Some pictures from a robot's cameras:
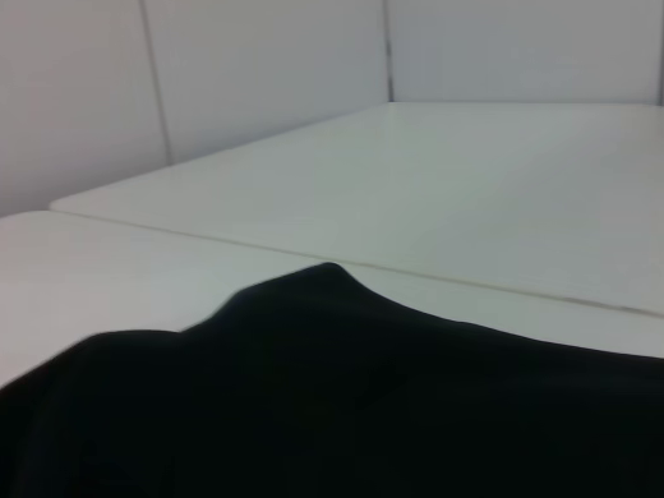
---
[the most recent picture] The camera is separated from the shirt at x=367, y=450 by 29.5 cm.
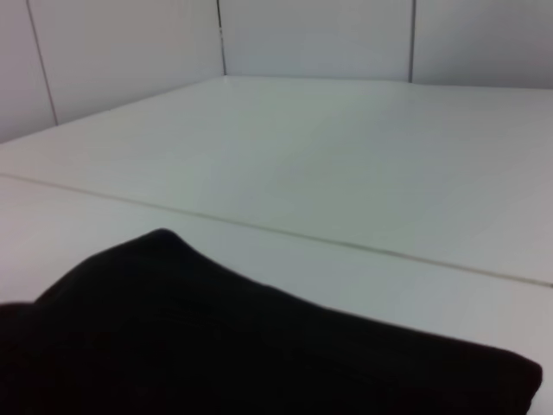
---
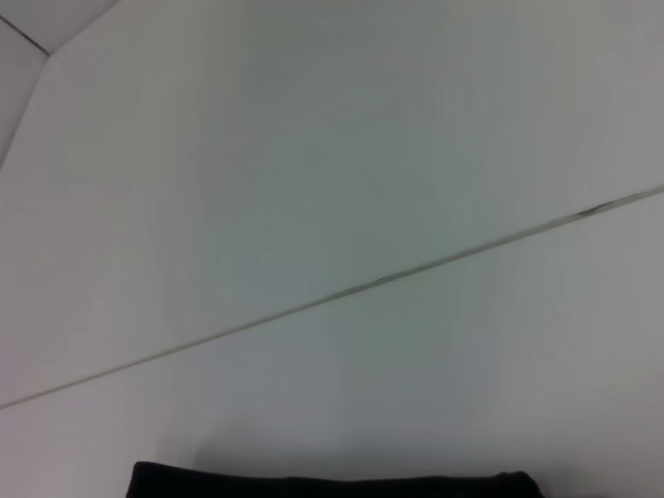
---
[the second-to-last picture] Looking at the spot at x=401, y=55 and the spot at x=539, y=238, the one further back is the spot at x=401, y=55.
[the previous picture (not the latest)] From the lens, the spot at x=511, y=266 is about 34.6 cm away.
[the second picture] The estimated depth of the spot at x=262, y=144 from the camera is 64.9 cm.
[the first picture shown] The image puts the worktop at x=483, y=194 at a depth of 65.2 cm.
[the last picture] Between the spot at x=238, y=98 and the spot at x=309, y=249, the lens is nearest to the spot at x=309, y=249.
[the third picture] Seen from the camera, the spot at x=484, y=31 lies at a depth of 39.4 cm.
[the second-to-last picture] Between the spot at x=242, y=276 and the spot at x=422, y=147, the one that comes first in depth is the spot at x=242, y=276.
